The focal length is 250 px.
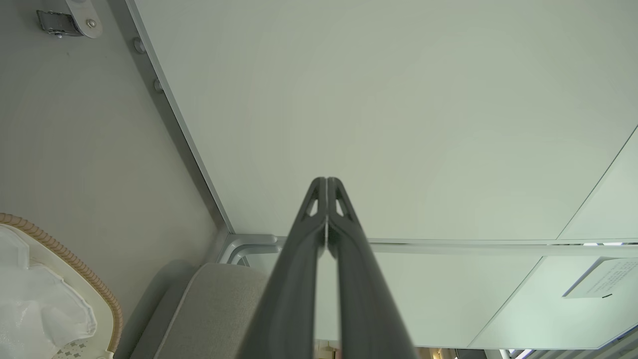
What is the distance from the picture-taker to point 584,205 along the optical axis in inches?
25.04

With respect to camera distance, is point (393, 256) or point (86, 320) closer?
point (86, 320)

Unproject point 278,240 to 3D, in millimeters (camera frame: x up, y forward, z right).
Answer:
(-251, 884, -147)

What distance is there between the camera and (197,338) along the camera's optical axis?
1.684 ft

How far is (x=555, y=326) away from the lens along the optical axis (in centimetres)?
102.0

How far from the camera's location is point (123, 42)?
0.532 meters

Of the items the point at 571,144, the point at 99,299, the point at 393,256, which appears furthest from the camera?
the point at 393,256

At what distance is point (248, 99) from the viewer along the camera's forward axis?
573 mm

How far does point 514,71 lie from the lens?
0.463 metres

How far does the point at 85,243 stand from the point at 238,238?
1.619 feet

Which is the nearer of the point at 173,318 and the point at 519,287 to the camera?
the point at 173,318

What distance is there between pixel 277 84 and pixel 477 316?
1.242m

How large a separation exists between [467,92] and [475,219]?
1.334 feet

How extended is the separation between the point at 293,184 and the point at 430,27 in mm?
500

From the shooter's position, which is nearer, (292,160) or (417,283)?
(292,160)

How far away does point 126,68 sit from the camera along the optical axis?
1.780ft

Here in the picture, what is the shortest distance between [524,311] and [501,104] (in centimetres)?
97.9

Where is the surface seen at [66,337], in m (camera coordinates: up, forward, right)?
(-0.255, 0.339, -0.387)

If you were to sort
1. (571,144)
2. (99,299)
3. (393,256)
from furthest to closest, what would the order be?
(393,256)
(571,144)
(99,299)

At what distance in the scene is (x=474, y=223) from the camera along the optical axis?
2.387 feet

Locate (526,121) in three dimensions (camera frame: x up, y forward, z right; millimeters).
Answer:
(110, 518, 456)

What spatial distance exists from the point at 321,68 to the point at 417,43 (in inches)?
7.61

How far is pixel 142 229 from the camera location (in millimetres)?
584
